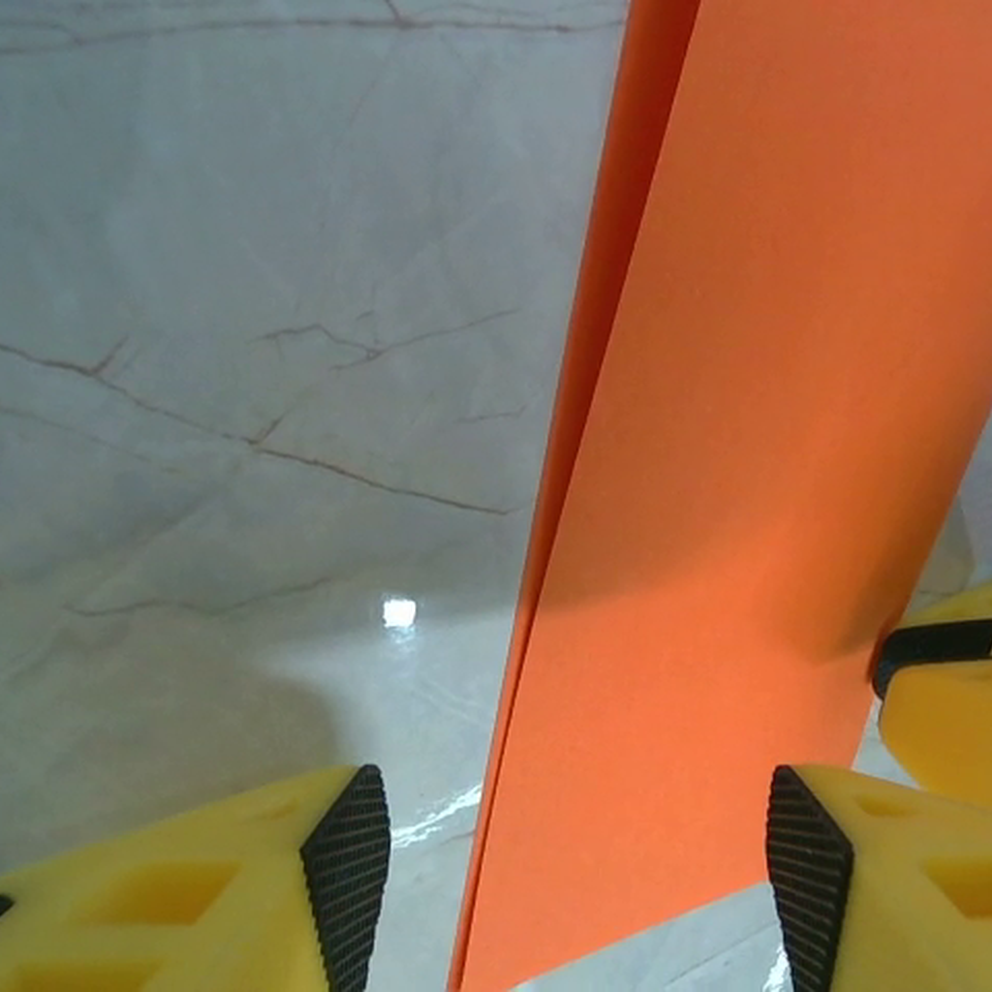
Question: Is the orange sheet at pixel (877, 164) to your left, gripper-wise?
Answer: No.

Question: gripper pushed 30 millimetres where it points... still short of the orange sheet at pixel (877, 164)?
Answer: Yes.

